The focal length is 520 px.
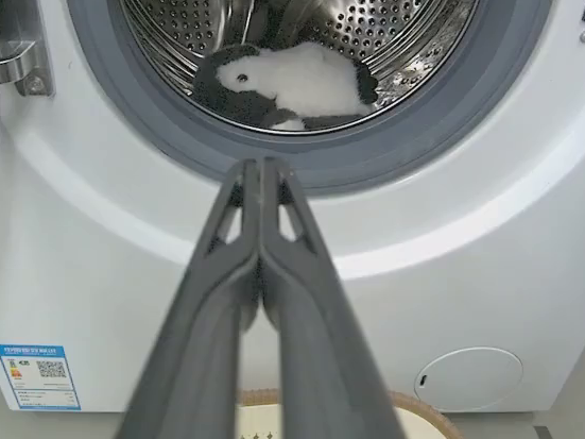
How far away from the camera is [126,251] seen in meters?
0.46

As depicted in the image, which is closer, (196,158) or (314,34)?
(196,158)

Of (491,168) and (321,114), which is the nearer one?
(491,168)

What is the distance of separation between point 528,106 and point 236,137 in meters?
0.25

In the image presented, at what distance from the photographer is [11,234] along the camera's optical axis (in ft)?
1.44

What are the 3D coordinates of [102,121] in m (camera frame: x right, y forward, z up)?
(-0.152, 0.400, 0.077)

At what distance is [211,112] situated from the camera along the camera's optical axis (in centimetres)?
50.1

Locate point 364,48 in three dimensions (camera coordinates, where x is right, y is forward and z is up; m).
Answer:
(0.103, 0.737, 0.248)

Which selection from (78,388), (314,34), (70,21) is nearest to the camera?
(70,21)

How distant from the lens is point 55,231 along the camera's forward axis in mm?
438

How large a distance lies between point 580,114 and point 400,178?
149mm

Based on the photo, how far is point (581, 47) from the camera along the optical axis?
0.38 m

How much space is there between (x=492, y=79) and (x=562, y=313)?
263 mm

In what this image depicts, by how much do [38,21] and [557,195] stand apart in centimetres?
42.6

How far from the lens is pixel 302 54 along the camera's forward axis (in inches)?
23.62

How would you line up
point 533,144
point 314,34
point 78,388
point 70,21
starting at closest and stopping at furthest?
point 70,21, point 533,144, point 78,388, point 314,34

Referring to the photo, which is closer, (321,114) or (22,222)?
(22,222)

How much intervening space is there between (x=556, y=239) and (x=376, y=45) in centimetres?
39.8

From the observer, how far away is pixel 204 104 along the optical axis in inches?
20.17

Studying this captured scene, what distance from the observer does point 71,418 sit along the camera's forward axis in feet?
2.04

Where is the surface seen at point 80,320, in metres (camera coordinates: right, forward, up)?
(-0.205, 0.507, -0.096)

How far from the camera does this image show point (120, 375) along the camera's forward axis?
560 mm

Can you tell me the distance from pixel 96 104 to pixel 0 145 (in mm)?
79
